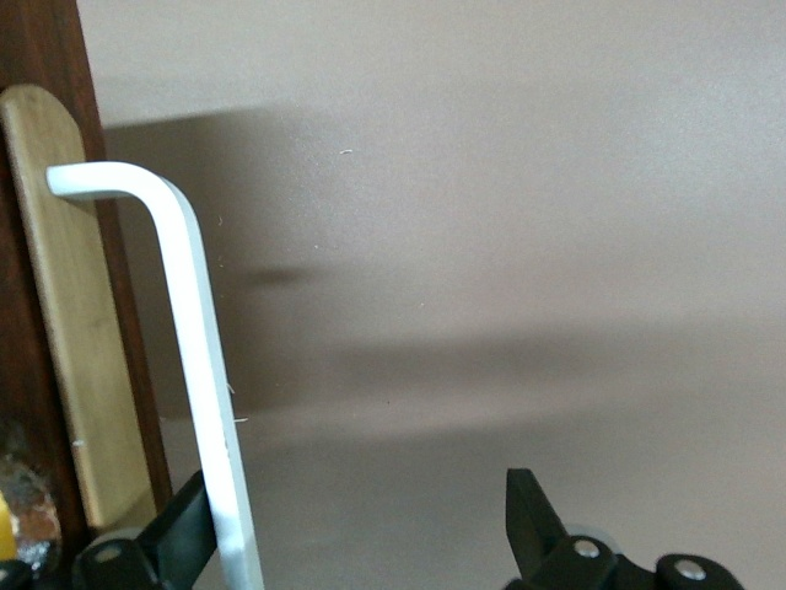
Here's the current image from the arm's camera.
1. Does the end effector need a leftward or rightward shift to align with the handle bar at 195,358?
left
